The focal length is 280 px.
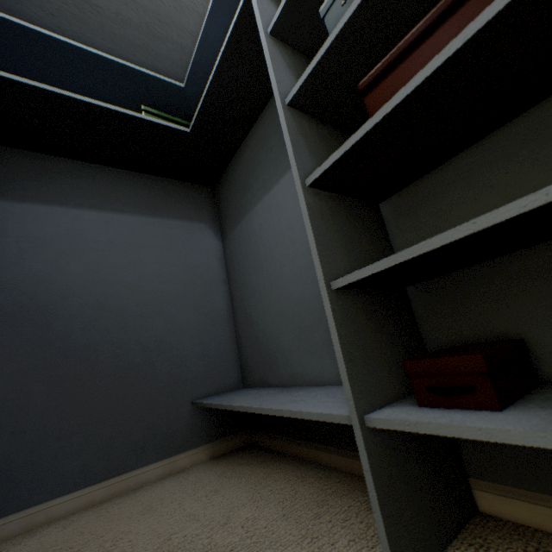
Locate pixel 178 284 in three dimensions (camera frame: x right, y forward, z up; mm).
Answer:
(-617, 1756, -52)

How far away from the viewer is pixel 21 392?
1.21 meters

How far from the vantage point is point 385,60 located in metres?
0.63

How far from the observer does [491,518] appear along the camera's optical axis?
0.68 metres

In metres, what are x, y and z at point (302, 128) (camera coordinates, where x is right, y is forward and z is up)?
(0.08, 0.85, 0.46)

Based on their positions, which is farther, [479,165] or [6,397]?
[6,397]

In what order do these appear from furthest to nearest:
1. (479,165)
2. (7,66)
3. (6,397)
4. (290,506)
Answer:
(7,66)
(6,397)
(290,506)
(479,165)

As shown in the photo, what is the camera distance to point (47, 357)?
51.1 inches

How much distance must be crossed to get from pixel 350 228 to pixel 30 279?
5.03 ft

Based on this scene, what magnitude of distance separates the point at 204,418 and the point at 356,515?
1.02 m

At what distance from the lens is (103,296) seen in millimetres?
1505

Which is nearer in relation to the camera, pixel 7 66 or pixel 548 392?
pixel 548 392

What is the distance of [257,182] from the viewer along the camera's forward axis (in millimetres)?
1623

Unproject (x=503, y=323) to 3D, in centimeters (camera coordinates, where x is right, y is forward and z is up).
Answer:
(55, 67, -11)

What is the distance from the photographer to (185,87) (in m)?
1.71

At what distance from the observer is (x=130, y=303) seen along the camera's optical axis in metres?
1.57

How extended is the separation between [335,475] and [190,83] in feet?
7.14

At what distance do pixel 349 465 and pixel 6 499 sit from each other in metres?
1.36

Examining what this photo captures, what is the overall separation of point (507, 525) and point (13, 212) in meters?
2.23

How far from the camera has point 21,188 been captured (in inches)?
57.6

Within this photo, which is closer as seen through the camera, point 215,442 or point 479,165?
point 479,165

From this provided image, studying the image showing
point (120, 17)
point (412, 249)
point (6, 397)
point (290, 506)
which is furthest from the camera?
point (120, 17)

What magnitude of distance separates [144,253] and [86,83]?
101 centimetres
